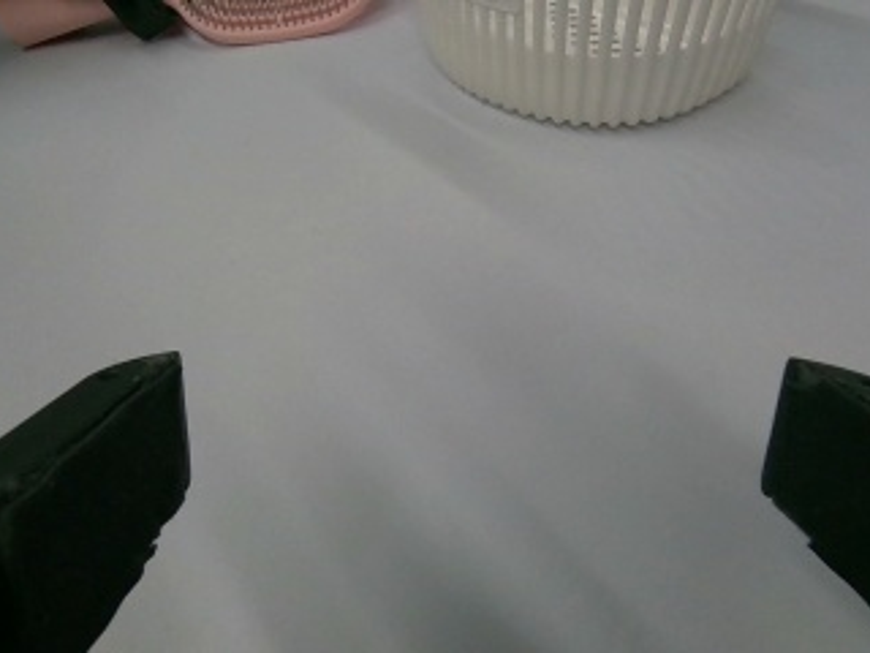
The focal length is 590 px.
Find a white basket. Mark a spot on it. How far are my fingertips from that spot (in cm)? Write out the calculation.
Where the fingertips would meet: pixel (461, 360), depth ≈ 11.2 cm
White basket: pixel (534, 53), depth ≈ 21.4 cm
Ahead = object depth - fingertip depth = 21.4 - 11.2 = 10.2 cm
Right of the fingertips ≈ 3.5 cm
Down from the fingertips ≈ -10.6 cm
Distance = √(ahead² + right² + down²) = √(10.2² + 3.5² + (-10.6)²) = 15.1 cm
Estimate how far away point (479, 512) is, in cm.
14.4
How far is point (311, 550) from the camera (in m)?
0.14
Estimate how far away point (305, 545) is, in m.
0.14
